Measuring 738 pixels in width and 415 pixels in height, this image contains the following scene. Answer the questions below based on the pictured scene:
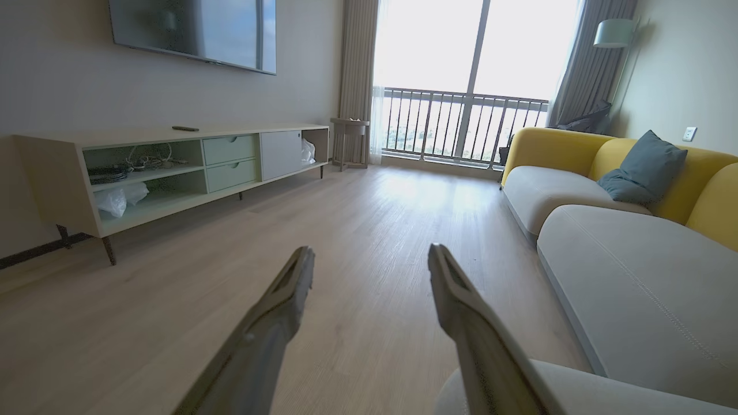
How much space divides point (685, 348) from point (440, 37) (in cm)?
349.0

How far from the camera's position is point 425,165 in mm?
3504

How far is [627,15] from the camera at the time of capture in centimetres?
250.3

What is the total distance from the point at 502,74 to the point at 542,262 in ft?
8.38

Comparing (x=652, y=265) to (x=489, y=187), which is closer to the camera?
(x=652, y=265)

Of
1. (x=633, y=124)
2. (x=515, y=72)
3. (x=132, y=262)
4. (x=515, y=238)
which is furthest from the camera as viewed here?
(x=515, y=72)

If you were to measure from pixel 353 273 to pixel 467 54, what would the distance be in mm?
3019

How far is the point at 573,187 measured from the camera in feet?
5.24

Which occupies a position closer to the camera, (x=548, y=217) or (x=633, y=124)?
(x=548, y=217)

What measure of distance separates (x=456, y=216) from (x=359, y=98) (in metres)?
2.04

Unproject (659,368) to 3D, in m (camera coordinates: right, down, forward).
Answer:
(0.599, 0.331, 0.557)

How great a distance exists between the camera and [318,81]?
298.4 centimetres

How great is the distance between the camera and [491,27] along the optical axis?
3039 mm

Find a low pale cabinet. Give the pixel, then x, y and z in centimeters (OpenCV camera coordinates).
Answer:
(173, 167), at (-92.9, -19.0, 135.4)

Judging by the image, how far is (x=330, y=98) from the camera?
3.29 meters

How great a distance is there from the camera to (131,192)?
123.5cm

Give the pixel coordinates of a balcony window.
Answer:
(472,58)

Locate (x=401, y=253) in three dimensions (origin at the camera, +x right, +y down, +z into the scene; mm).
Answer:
(169, 238, 1453)

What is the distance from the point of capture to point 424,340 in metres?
0.92
